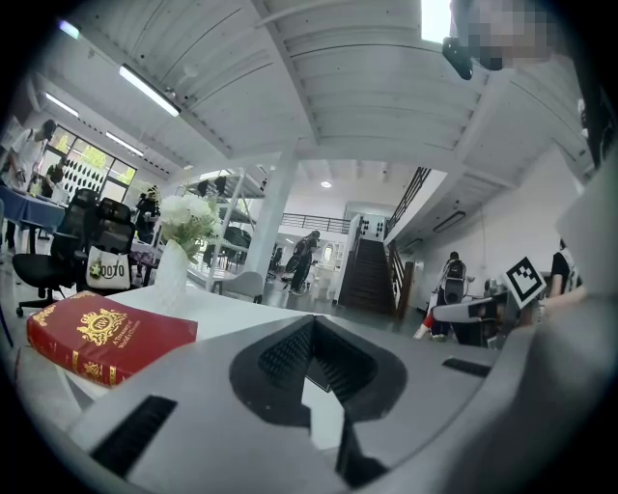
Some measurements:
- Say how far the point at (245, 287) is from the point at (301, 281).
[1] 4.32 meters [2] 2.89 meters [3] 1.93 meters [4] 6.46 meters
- 3
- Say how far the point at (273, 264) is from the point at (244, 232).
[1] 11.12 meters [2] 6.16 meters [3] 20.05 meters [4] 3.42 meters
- 4
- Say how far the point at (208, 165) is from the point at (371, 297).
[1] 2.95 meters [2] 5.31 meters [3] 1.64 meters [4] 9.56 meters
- 2
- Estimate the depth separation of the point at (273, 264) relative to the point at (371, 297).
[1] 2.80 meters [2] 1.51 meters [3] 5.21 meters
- 2
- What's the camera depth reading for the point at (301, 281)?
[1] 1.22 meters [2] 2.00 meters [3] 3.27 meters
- 3
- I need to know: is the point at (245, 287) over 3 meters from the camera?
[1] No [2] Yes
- 1
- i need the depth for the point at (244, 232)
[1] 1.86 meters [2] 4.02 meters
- 1
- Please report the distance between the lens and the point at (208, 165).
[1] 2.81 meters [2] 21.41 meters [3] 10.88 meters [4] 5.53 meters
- 1
